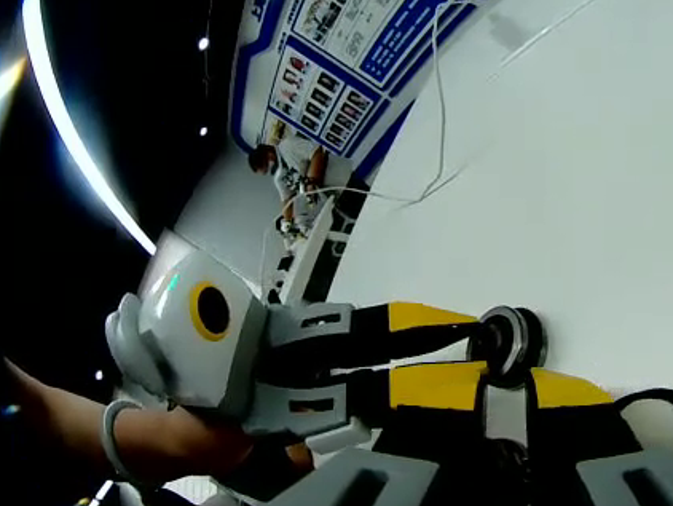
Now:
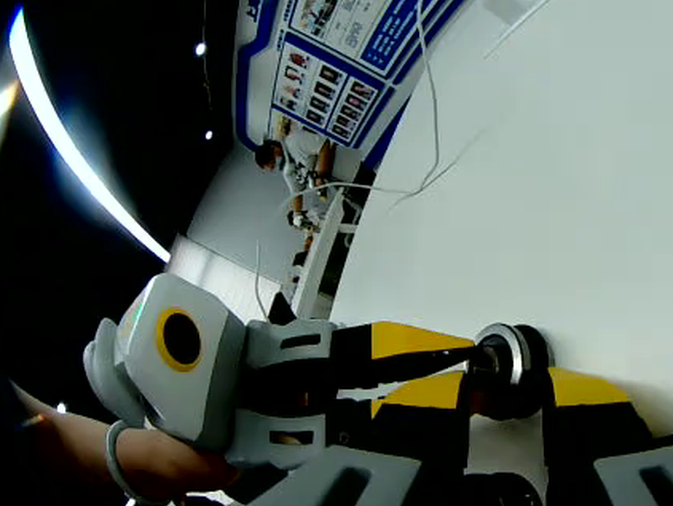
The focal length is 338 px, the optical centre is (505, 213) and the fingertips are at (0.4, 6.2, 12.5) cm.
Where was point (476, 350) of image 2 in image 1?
[481, 326]
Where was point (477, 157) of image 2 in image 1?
[479, 168]
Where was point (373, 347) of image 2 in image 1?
[391, 322]
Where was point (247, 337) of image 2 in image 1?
[269, 316]
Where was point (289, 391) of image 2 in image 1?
[308, 366]
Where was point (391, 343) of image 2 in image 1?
[407, 319]
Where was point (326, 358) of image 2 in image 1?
[346, 333]
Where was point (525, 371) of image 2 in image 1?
[522, 348]
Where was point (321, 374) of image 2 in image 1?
[341, 349]
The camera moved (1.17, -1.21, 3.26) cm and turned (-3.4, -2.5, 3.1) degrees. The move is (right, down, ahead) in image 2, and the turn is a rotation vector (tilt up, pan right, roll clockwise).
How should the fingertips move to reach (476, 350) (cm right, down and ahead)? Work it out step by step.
Same point in image 1: (481, 326)
Lens distortion: too large to triangulate
Depth by eye ~ 13.8 cm
Right of the camera ~ -1.3 cm
Down from the camera ~ 5.9 cm
Offset = (right, down, depth) - fingertips = (-1.3, 5.9, 13.8) - (0.4, 6.2, 12.5) = (-1.7, -0.3, 1.3) cm
Between the fingers? maybe
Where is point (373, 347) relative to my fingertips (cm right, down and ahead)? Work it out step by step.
Same point in image 1: (391, 322)
Lens distortion: too large to triangulate
Depth by eye ~ 13.4 cm
Right of the camera ~ -5.8 cm
Down from the camera ~ 5.9 cm
Offset = (right, down, depth) - fingertips = (-5.8, 5.9, 13.4) - (0.4, 6.2, 12.5) = (-6.2, -0.3, 0.9) cm
Between the fingers? no
